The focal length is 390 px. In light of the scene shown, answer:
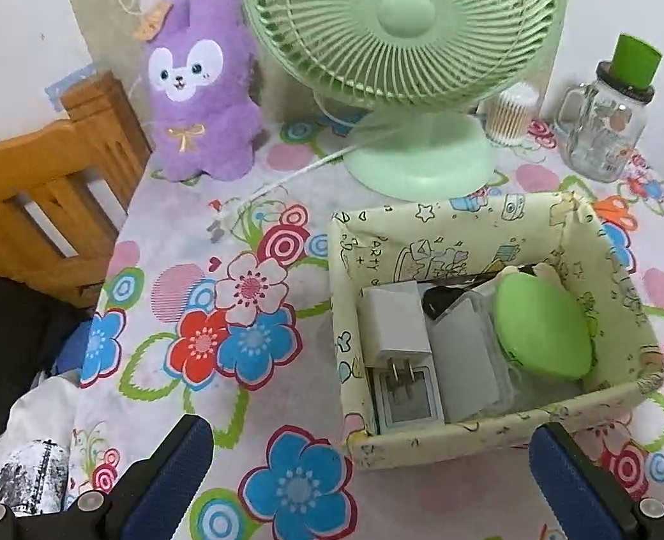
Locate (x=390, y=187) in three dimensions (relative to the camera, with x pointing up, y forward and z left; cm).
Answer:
(8.6, 39.6, -5.9)

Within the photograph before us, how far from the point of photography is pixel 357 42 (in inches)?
8.93

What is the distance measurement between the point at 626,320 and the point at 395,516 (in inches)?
8.14

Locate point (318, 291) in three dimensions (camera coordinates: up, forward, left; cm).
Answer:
(-1.9, 33.8, 1.2)

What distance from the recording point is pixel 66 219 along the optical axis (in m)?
0.551

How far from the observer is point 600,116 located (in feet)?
1.098

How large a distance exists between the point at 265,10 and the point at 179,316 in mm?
264

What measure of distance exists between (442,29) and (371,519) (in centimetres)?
32.5

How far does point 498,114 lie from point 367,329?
0.334 metres

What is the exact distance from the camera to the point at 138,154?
0.472 metres

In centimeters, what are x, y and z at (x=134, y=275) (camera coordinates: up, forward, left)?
(-0.1, 37.3, 20.6)

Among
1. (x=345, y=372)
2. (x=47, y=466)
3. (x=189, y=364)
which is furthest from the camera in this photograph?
(x=47, y=466)

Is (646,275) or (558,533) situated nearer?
(558,533)

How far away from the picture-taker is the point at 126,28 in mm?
360

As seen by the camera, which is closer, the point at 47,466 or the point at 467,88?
the point at 467,88

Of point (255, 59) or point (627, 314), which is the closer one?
point (627, 314)

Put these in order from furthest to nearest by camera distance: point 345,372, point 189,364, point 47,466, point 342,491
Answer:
point 47,466
point 189,364
point 342,491
point 345,372

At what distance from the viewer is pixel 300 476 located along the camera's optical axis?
25.0 cm

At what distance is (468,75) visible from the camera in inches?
9.46

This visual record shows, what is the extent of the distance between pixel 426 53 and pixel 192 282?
28.0cm

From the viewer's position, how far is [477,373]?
230mm

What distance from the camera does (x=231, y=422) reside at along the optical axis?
279 mm

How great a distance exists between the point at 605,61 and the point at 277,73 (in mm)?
387
